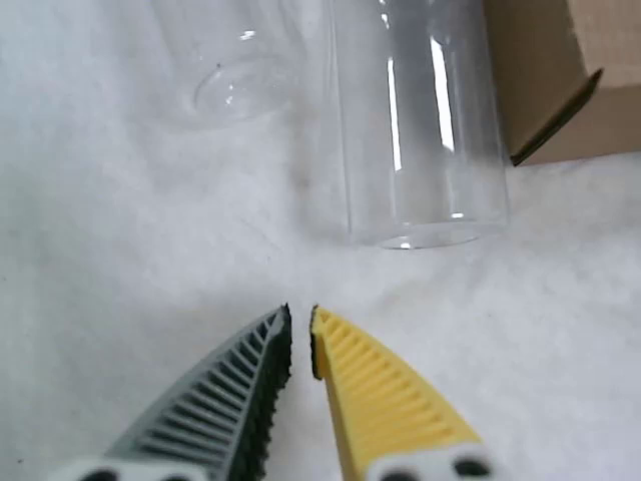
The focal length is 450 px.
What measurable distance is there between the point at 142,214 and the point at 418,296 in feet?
0.323

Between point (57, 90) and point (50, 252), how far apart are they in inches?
2.27

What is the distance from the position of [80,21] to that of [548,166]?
0.565 ft

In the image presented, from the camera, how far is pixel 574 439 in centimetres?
14.6

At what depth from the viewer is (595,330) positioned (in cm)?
14.9

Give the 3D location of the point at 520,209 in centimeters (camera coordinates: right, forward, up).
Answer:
(7.0, 15.3, 0.9)

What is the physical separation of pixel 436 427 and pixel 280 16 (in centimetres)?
14.0

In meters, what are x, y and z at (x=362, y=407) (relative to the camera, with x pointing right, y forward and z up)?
(0.010, 0.096, -0.036)

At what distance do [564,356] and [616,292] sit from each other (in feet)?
0.090

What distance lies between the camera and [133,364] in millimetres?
154

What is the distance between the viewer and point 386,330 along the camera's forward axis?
0.498 ft

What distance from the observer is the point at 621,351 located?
148 millimetres

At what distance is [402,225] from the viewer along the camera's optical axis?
15.1cm

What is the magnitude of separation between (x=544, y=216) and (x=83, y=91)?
0.165 m

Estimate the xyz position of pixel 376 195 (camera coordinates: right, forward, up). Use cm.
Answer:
(2.1, 15.3, 1.4)

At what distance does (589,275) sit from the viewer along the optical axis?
0.493ft

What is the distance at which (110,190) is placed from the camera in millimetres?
159

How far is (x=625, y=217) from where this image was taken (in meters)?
0.151
